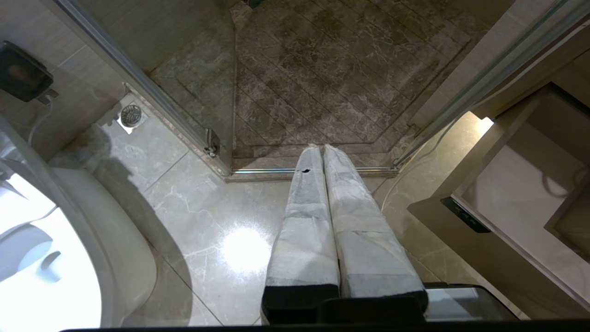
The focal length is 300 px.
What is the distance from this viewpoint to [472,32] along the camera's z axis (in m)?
1.17

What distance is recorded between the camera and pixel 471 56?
2.218ft

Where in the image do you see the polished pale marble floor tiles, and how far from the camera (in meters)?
[221,230], 1.011 meters

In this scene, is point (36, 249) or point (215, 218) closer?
point (36, 249)

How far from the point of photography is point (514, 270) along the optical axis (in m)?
0.62

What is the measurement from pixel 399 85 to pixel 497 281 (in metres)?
0.71

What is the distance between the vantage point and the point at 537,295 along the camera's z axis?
0.62 m

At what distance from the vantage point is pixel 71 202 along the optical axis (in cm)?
72.1

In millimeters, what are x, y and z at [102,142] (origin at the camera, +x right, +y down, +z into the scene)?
(-702, -110, 1088)

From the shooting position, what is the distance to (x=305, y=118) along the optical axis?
1.08 metres

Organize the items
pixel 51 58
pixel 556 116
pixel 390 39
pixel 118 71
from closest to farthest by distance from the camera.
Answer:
pixel 118 71 < pixel 556 116 < pixel 51 58 < pixel 390 39

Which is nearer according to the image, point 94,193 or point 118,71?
point 118,71

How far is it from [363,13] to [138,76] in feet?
3.42

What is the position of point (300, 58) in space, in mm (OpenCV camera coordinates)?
(18, -434, 1142)

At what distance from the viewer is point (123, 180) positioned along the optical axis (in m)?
1.05

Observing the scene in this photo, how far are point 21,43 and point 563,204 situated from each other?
144.7 cm

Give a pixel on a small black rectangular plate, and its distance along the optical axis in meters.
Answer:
(465,216), 0.586 meters

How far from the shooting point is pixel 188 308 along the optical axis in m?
0.96

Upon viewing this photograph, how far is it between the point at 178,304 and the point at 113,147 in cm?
60.0
